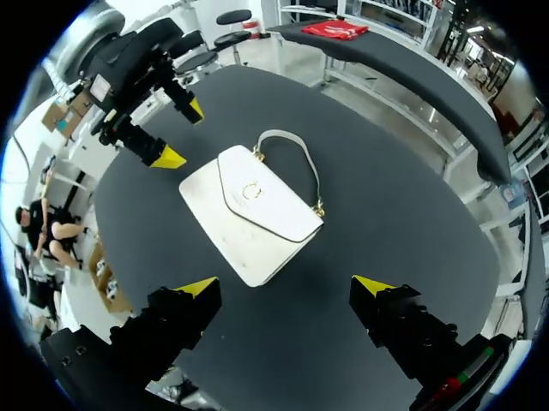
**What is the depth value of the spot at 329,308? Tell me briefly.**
Depth: 245 millimeters.

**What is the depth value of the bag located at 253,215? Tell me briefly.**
Depth: 232 millimeters.

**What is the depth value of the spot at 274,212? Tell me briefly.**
Depth: 237 millimeters.

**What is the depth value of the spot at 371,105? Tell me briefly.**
Depth: 1393 millimeters.

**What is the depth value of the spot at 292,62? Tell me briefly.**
Depth: 1668 millimeters.

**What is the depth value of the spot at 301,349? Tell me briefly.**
Depth: 225 millimeters.

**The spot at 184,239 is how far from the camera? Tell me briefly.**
Maybe 290 millimeters.

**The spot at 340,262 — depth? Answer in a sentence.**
The spot at 340,262 sits about 268 millimeters away.

